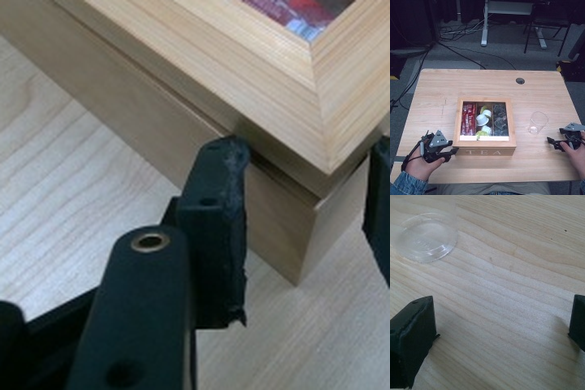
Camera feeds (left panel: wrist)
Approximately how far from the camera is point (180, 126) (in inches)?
4.76

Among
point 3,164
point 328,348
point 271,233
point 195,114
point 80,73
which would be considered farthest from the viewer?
point 3,164

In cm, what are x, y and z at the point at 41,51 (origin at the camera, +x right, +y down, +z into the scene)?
(-6.3, -6.0, 19.5)

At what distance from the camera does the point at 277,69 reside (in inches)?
3.49

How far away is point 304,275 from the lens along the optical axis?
6.05 inches

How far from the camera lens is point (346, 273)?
16.0cm

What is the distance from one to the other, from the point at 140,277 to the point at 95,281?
0.11 meters

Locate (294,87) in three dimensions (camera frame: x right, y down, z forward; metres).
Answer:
(0.020, -0.022, 0.086)

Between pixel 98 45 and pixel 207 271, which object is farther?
pixel 98 45

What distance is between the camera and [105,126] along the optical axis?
202 millimetres

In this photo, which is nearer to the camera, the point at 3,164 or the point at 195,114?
the point at 195,114

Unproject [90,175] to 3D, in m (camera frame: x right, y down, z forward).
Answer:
(-0.042, -0.009, 0.193)

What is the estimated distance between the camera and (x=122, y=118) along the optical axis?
6.76 inches

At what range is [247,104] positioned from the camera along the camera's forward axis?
0.09 m

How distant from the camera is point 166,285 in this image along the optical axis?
0.214 feet

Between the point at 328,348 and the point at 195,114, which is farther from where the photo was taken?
the point at 328,348

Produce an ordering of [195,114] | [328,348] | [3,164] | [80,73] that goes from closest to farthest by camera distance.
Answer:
[195,114] → [328,348] → [80,73] → [3,164]

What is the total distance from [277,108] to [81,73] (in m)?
0.11

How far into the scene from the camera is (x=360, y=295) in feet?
0.51

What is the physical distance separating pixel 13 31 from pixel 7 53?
0.92 inches

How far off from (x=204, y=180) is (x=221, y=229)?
1.1 cm

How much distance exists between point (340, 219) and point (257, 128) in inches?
2.29
